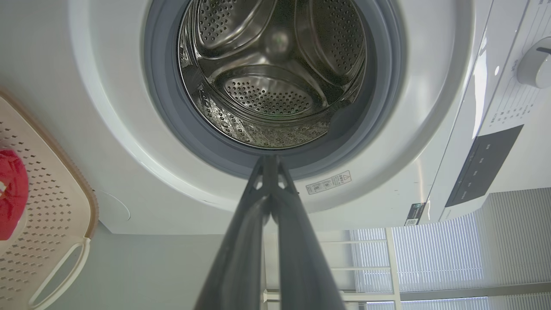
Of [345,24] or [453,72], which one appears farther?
[345,24]

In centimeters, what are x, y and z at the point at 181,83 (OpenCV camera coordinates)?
(-16.5, -11.9, 37.7)

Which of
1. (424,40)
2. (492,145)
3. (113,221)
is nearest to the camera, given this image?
(424,40)

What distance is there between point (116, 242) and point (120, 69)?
50.1 centimetres

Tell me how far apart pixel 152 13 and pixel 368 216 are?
0.466 m

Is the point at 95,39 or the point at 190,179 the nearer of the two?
the point at 95,39

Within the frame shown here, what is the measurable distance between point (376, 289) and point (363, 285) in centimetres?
17.6

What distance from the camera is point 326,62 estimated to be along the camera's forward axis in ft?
2.065

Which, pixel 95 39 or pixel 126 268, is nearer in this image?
pixel 95 39

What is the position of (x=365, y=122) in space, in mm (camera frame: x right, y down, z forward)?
(136, -40, 312)

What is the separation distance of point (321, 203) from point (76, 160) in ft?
1.509

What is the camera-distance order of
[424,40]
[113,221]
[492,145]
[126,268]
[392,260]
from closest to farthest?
[424,40] → [492,145] → [113,221] → [126,268] → [392,260]

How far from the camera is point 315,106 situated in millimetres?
728

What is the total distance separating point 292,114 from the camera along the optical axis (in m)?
0.756

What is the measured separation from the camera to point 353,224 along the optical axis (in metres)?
0.420

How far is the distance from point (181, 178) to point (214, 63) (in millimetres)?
413

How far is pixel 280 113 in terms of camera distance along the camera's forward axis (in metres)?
0.754

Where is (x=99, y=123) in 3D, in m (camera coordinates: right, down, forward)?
(-0.270, -0.042, 0.324)

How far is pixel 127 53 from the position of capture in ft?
0.920

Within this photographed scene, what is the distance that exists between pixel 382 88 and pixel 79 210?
1.744ft

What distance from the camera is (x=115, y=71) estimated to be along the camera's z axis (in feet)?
0.969

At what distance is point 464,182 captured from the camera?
0.352 metres

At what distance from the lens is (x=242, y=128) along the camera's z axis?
68.5cm
